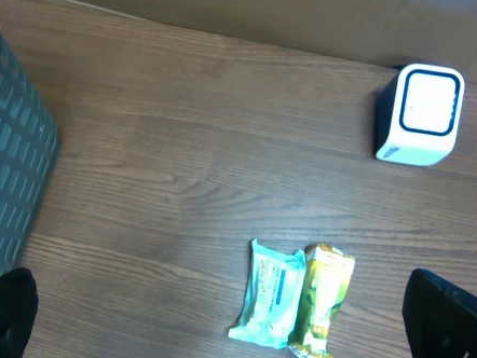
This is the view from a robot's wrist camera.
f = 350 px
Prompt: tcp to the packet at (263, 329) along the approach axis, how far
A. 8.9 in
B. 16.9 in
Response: A.

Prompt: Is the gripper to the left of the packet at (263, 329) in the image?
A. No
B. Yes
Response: B.

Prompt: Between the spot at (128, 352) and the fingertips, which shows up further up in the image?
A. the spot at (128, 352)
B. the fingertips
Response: B.

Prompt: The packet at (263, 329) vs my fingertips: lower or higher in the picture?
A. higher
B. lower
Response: B.

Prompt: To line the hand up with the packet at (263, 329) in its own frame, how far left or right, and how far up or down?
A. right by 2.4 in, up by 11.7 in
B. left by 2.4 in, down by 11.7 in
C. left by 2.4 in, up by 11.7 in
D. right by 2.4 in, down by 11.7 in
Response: D.

